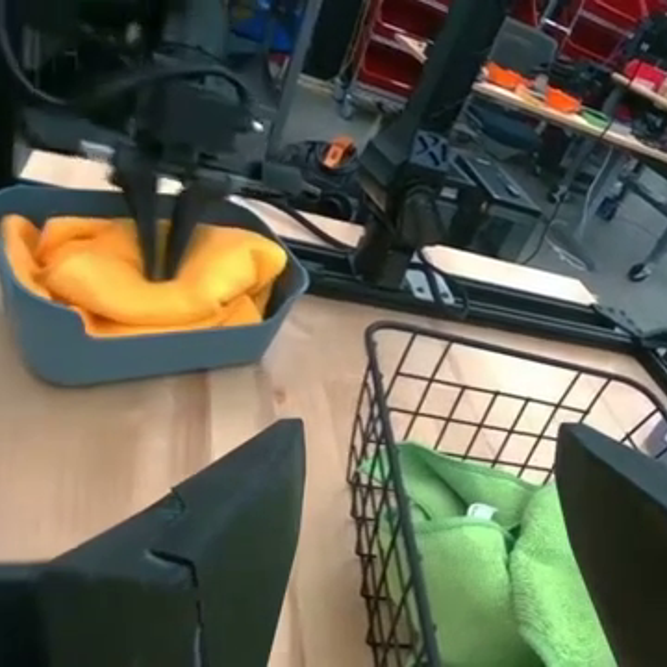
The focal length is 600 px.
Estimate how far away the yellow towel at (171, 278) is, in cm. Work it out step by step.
Physical size ≈ 16.6 cm
Edges: (16, 274), (273, 281)
Apparent size = √((273 − 16)² + (281 − 274)²) = 257 px
Depth = focal length × physical size ÷ apparent size = 600 × 16.6 ÷ 257 = 38.8 cm
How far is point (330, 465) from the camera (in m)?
0.421
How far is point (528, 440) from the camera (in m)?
0.531
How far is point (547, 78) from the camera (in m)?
3.193
